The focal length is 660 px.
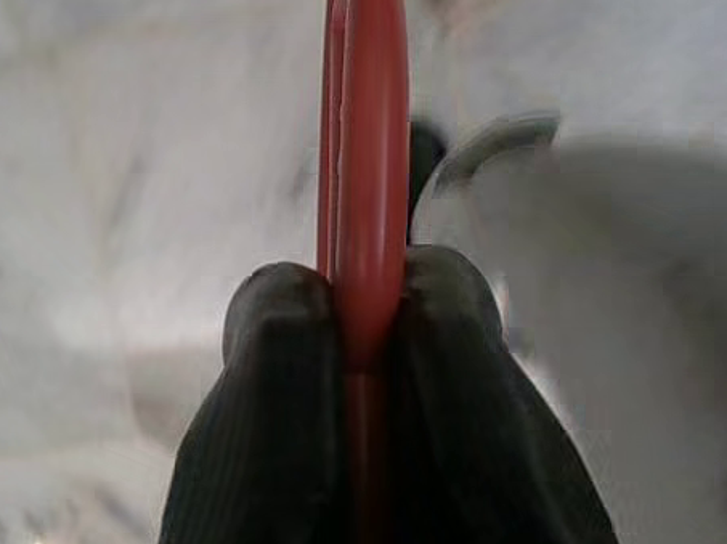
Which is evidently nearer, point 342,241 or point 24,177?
point 342,241

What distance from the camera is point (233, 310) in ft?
0.287

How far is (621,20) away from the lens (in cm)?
58.4

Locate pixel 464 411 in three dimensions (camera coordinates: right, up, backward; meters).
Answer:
(0.009, -0.013, -0.063)

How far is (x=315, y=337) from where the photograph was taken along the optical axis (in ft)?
0.234

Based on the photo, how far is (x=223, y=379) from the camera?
70 millimetres

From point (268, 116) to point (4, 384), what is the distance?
1.300 ft

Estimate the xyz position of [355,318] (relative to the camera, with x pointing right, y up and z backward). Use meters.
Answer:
(-0.001, -0.005, -0.077)

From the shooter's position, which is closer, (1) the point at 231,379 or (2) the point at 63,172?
(1) the point at 231,379

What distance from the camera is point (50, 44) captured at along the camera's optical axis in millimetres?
580

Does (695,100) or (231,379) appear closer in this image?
(231,379)

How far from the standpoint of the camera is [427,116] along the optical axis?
592 millimetres

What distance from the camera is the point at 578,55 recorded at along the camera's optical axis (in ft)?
1.927

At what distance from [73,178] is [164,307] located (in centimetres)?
15.3

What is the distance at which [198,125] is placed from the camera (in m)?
0.597

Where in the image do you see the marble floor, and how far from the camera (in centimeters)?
[0, 154], 60.3 centimeters

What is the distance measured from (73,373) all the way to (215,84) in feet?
1.074

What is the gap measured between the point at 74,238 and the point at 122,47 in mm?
190

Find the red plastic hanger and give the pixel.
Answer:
(371, 106)
